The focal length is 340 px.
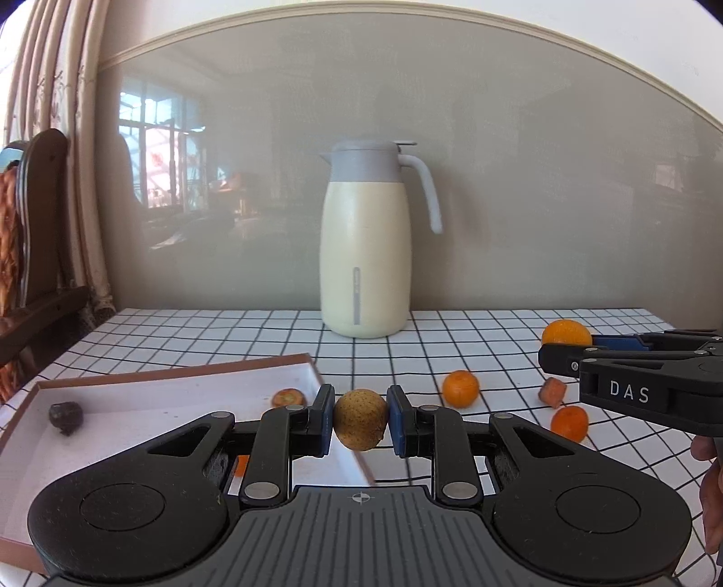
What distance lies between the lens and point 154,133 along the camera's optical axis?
0.491 metres

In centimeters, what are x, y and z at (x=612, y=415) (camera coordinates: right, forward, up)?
(28.2, 28.8, -11.6)

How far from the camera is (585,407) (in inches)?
12.12

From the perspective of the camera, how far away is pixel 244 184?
21.05 inches

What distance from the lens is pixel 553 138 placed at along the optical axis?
49.3cm

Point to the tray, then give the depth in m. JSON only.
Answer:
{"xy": [181, 375], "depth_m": 0.302}

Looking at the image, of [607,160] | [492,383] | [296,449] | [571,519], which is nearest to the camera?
[571,519]

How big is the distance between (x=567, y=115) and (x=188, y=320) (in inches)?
31.22

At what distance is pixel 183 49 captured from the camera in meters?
0.430

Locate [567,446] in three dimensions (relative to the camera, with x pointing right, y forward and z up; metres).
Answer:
(0.054, 0.071, -0.035)

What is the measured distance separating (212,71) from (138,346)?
49.4cm

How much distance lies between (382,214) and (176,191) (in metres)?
0.399

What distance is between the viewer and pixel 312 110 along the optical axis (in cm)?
49.0

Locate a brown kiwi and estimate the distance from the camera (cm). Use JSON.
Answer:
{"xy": [360, 420], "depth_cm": 12.4}

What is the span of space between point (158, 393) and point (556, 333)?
355 millimetres

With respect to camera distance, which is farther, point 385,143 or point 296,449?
point 385,143

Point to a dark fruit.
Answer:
(66, 418)

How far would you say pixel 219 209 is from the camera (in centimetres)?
54.9

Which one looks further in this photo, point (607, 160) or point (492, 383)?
point (607, 160)

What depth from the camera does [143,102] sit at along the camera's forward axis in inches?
18.27
